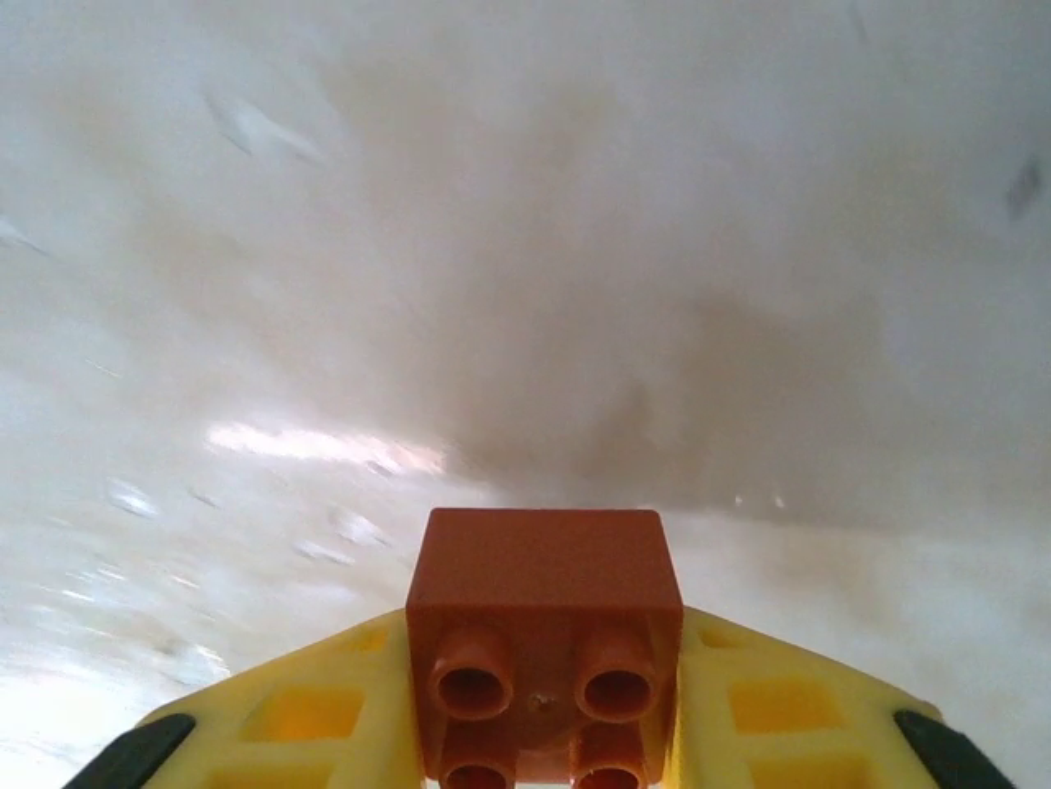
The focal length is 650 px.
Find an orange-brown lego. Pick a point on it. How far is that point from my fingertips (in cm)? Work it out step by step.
Where the fingertips would meet: at (530, 645), depth ≈ 9.3 cm
Orange-brown lego: at (546, 612), depth ≈ 7.1 cm
Ahead = object depth - fingertip depth = 7.1 - 9.3 = -2.2 cm
Right of the fingertips ≈ 0.2 cm
Down from the fingertips ≈ -1.2 cm
Distance = √(ahead² + right² + down²) = √((-2.2)² + 0.2² + (-1.2)²) = 2.5 cm
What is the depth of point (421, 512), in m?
0.119
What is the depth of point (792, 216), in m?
0.094
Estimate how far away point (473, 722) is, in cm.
7.8
